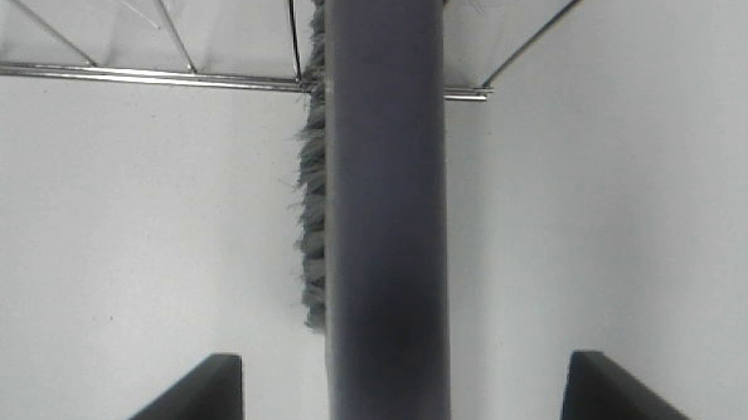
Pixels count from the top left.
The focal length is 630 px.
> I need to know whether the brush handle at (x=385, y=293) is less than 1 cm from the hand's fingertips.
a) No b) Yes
a
